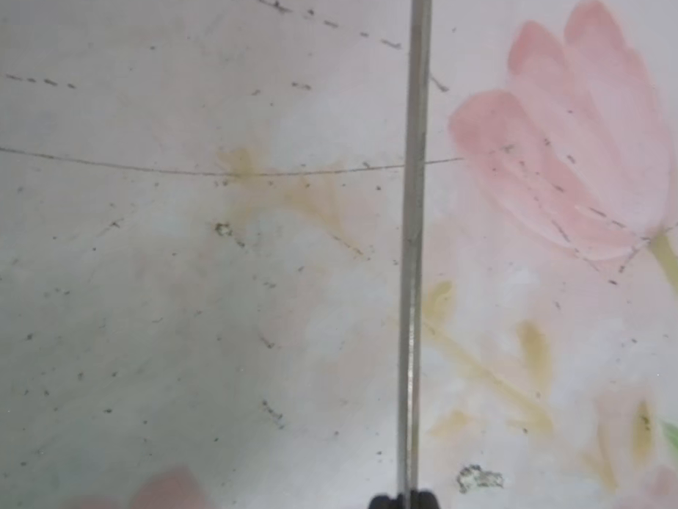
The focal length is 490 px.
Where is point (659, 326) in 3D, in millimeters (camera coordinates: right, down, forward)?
(133, 28, 191)

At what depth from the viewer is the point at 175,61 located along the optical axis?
6.18 inches

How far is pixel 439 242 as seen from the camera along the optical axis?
171mm

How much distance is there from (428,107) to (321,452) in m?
0.114

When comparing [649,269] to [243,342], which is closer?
[243,342]

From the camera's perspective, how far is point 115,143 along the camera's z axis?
151 mm

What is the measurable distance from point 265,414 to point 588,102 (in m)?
0.167

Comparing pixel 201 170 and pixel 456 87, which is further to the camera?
pixel 456 87

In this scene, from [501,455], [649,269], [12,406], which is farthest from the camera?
[649,269]

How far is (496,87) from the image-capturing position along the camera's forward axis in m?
0.183

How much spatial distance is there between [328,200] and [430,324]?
0.171 ft

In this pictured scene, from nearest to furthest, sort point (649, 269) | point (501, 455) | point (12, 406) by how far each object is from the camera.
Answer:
1. point (12, 406)
2. point (501, 455)
3. point (649, 269)

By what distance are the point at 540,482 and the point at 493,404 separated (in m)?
0.033

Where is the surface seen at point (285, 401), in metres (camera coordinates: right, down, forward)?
(-0.015, 0.042, 0.155)

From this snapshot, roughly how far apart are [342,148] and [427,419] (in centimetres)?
9.0

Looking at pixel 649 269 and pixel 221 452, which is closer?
pixel 221 452

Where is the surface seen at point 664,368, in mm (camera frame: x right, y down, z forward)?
(135, 44, 189)

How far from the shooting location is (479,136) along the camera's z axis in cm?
17.9

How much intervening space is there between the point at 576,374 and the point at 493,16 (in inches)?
5.27

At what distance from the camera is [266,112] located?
162mm

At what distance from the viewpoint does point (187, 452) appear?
0.148 m

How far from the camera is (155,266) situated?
0.150 m

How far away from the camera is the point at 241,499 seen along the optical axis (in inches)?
5.88
